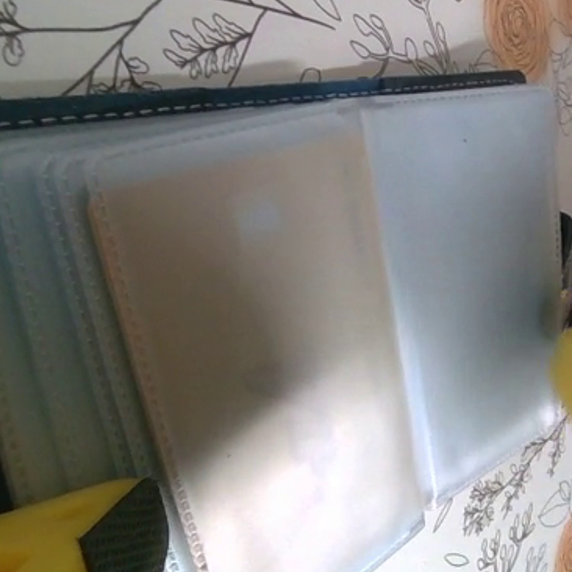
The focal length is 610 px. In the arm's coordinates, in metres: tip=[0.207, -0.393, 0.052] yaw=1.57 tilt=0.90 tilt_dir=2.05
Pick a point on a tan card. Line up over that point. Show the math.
Tan card: at (260, 375)
Spot straight below the gripper: (277, 469)
Offset right in the picture ≈ -0.004 m
Offset up in the picture ≈ 0.018 m
Picture right, in the arm's axes = (cos(yaw), sin(yaw)) = (cos(1.57), sin(1.57)) = (0.001, 1.000)
Picture up, in the arm's axes = (-sin(yaw), cos(yaw)) = (-1.000, 0.001)
Move = offset right × picture right + offset up × picture up = -0.004 × (0.001, 1.000) + 0.018 × (-1.000, 0.001) = (-0.018, -0.004) m
Goal = tip + move = (0.207, -0.393) + (-0.018, -0.004) = (0.189, -0.397) m
Distance to move = √((-0.018)² + (-0.004)²) = 0.018 m
Lined up to begin with (within 0.02 m)? 0.018 < 0.02, so yes
